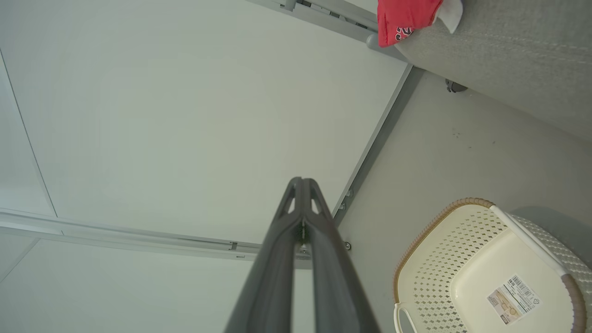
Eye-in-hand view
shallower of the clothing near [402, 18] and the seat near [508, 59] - the seat
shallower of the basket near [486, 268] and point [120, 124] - the basket near [486, 268]
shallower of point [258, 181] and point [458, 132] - point [458, 132]
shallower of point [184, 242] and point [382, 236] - point [382, 236]
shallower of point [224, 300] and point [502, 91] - point [502, 91]
